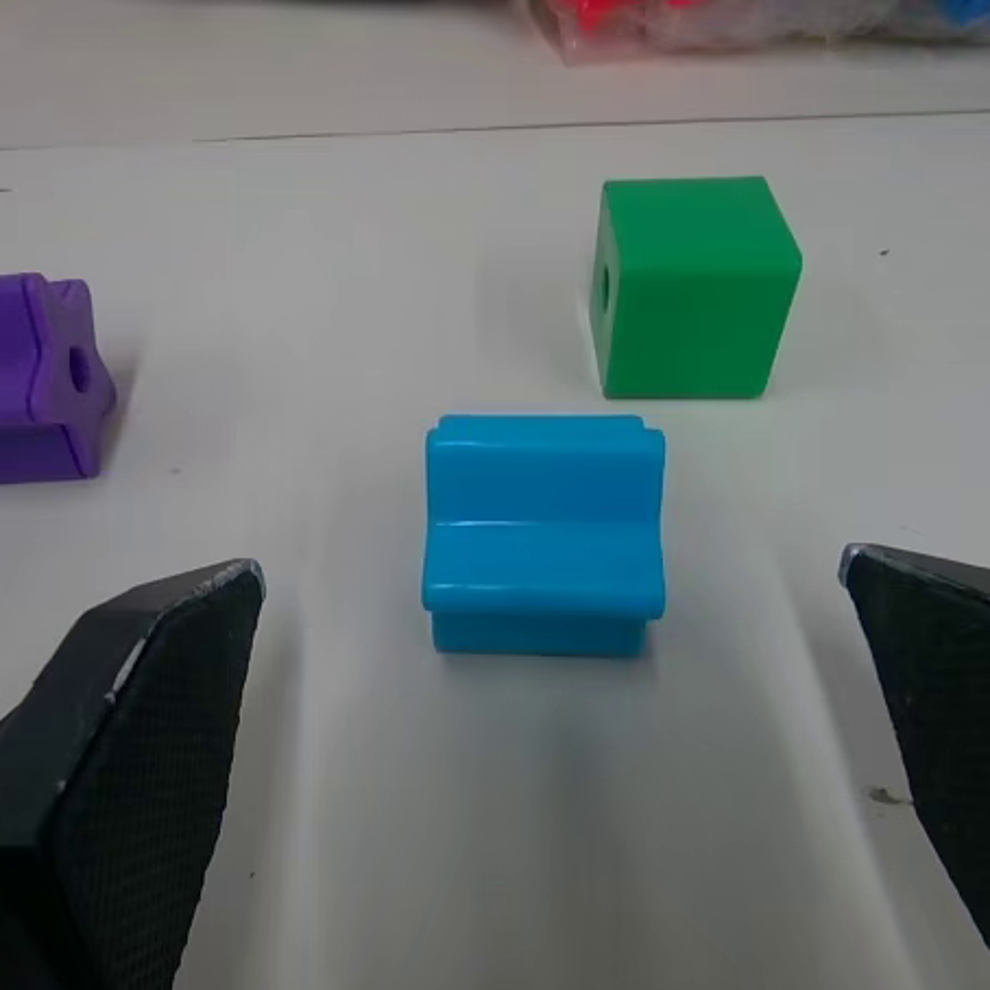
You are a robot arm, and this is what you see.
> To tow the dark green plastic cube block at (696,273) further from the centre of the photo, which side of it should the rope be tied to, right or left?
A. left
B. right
B
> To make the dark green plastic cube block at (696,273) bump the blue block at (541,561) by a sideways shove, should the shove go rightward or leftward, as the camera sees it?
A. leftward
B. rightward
A
